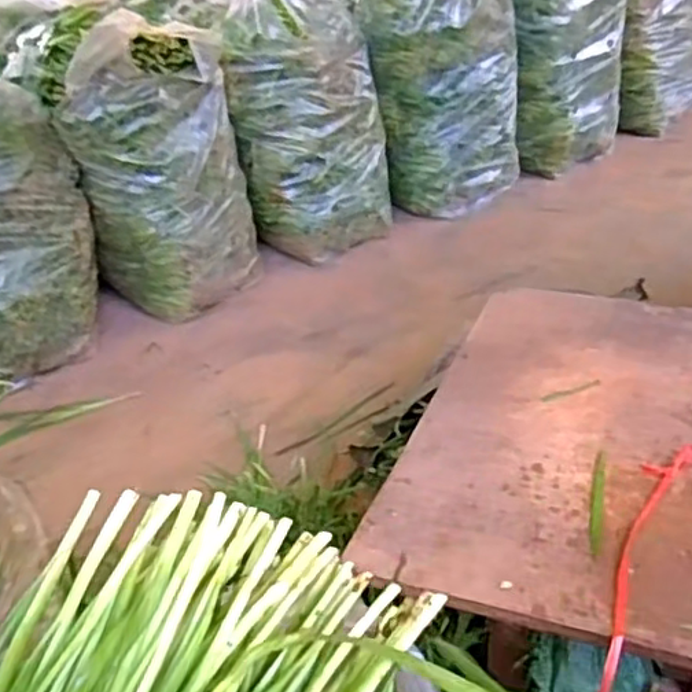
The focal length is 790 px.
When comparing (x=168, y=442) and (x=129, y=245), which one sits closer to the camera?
(x=168, y=442)

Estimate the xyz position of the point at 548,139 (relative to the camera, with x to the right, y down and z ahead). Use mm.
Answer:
(473, -478, 1856)

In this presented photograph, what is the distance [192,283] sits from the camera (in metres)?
1.50

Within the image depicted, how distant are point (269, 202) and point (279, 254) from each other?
5.48 inches

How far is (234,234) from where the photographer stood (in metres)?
1.54

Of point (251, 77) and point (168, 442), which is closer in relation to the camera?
point (168, 442)

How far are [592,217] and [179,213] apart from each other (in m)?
0.87

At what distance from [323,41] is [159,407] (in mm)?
746

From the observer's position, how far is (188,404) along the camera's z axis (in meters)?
1.34

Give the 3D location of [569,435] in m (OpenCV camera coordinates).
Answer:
(0.186, 0.075, 0.642)

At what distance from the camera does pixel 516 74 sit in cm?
172.4

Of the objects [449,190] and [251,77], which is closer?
[251,77]

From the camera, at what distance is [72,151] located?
1.36m

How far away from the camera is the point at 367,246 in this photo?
5.580 feet

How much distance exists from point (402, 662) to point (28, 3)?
62.07 inches

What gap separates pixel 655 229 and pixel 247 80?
2.833 ft

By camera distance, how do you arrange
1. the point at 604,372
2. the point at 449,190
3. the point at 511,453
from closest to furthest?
1. the point at 511,453
2. the point at 604,372
3. the point at 449,190

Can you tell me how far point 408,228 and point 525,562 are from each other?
1.28 m

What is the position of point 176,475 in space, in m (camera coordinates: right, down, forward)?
(-0.254, 0.196, 1.188)

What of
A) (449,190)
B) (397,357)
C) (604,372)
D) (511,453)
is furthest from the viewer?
(449,190)

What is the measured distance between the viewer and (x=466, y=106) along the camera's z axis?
1.69 metres

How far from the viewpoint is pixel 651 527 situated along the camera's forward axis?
550 millimetres

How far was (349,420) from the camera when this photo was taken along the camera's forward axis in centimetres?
126.1
